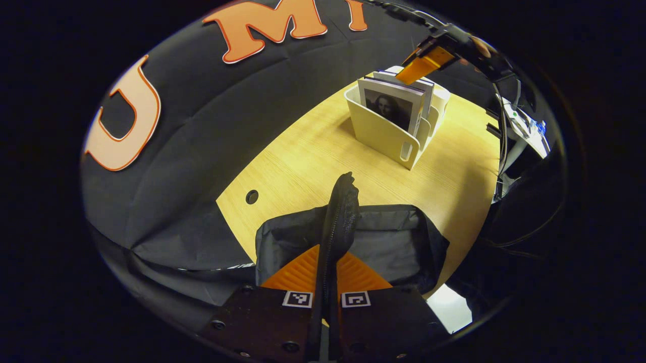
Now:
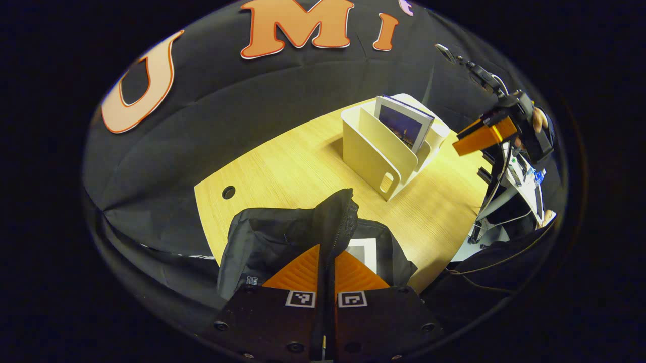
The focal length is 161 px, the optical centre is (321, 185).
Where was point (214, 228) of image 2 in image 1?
[247, 234]
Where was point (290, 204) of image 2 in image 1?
[317, 193]
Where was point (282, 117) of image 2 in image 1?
[284, 111]
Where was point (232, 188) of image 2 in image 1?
[254, 192]
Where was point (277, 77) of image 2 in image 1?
[268, 74]
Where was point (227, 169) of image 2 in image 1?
[244, 175]
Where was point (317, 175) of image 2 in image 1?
[336, 159]
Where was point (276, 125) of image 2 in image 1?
[281, 120]
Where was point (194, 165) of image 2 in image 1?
[210, 178]
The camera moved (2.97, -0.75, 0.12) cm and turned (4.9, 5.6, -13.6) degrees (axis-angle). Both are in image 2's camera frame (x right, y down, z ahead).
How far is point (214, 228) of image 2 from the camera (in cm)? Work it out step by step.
Match in image 1: (247, 234)
Lens distortion: too large to triangulate
Depth by eye ~ 45.4 cm
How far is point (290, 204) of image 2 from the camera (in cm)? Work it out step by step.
Match in image 1: (317, 193)
Lens distortion: small
Without the rotation = (317, 193) rotated by (-4.9, -5.6, 13.6) degrees = (298, 204)
Parallax in x = 298 - 290 = 8 px, too small to triangulate
Depth by eye ~ 48.7 cm
